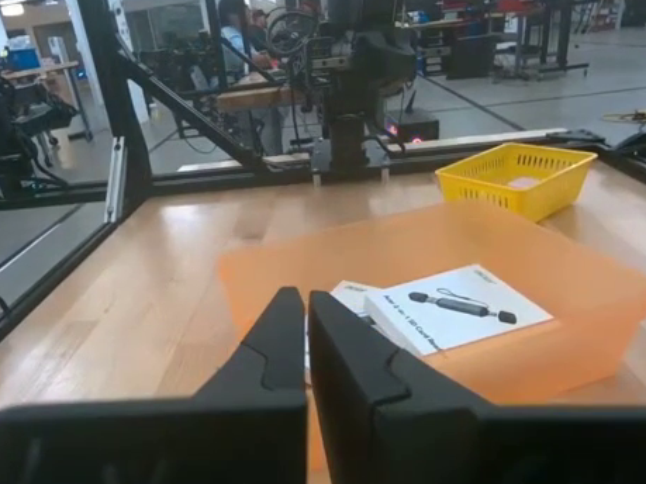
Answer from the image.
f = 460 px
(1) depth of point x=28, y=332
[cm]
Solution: 41.7
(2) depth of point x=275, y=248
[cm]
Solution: 39.1
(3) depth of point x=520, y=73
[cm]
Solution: 501.5
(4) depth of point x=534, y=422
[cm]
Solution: 3.8
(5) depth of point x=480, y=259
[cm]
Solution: 44.2
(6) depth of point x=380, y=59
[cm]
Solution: 53.0
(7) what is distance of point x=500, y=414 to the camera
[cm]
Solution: 3.8
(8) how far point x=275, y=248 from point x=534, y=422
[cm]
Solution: 35.8
